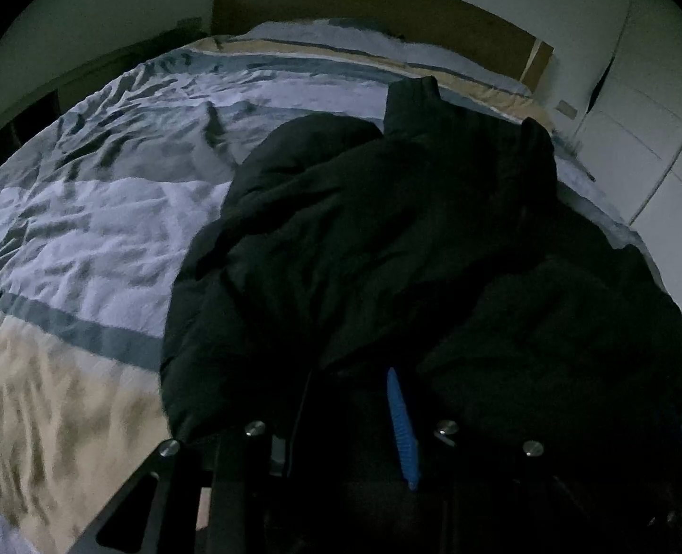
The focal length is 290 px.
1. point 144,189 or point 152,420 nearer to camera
point 152,420
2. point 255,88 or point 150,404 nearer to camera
point 150,404
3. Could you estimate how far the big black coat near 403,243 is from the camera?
0.130 meters
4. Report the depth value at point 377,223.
0.132 meters
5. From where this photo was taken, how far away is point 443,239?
0.128 meters
